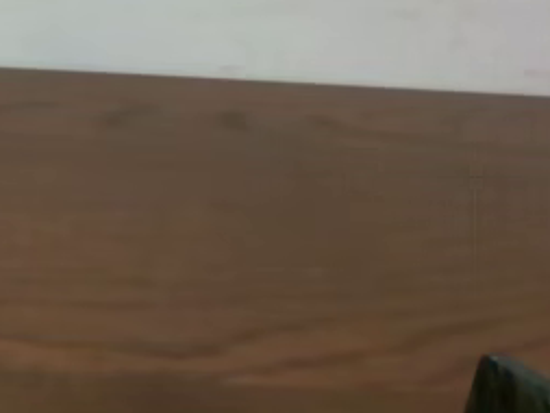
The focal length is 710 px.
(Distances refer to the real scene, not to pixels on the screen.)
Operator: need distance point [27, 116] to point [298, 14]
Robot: 24.3cm.
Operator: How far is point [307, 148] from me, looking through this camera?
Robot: 53.8cm.
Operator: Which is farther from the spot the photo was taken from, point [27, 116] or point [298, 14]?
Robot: Point [298, 14].
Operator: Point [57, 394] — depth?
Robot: 30.3cm.
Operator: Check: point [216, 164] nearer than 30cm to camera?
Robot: Nope.
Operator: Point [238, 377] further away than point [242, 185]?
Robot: Nope.
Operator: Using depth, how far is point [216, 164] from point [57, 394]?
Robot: 23.1cm.
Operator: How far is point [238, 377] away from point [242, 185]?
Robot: 17.1cm.
